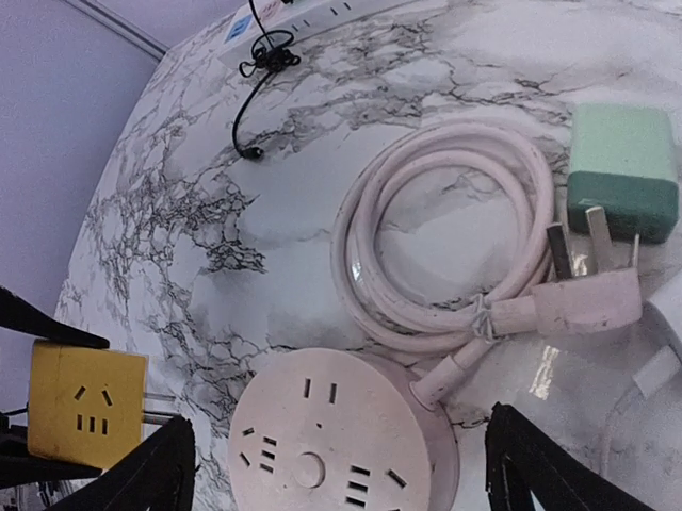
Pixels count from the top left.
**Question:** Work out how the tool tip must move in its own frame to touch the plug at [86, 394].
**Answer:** 0.115m to the left / 0.031m down / 0.033m forward

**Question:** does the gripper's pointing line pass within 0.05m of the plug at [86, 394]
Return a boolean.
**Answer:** False

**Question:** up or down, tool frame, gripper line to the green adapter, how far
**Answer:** 0.072m up

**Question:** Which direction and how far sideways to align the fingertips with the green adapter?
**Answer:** 0.095m to the right

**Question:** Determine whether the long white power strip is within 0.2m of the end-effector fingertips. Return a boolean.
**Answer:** False

